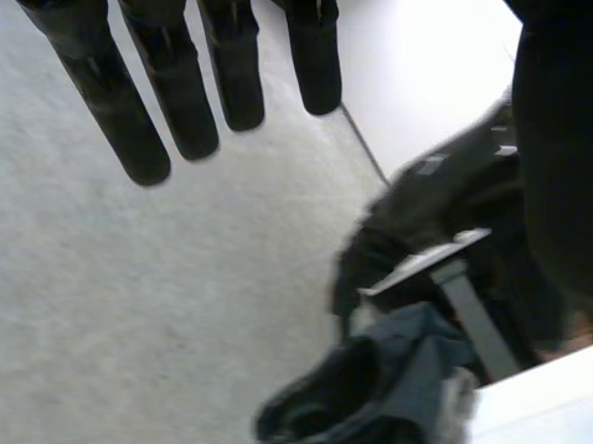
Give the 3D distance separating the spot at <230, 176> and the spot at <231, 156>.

Somewhere around 9.1cm.

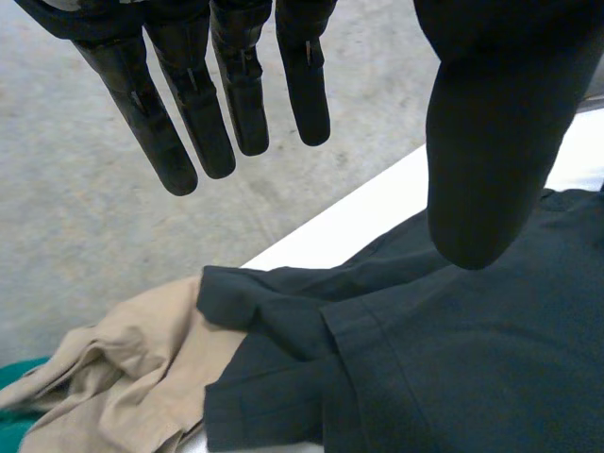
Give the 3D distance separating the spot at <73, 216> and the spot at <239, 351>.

Somewhere around 38.7cm.

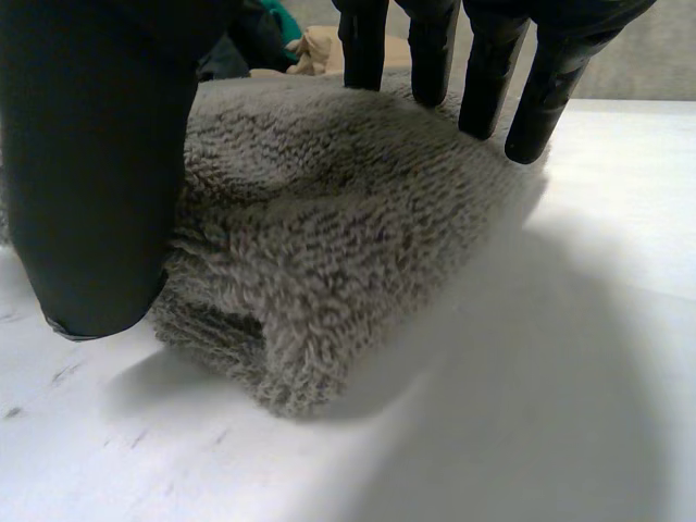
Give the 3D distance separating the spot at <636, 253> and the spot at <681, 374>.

Somewhere around 6.4cm.

